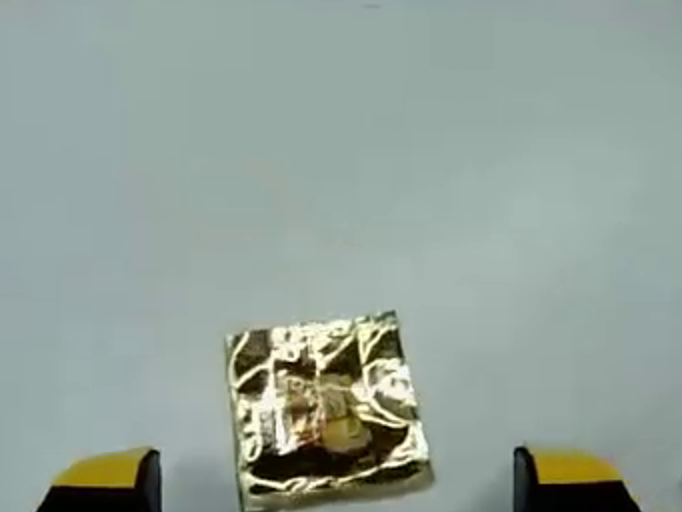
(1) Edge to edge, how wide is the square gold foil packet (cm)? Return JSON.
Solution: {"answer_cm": 6.2}
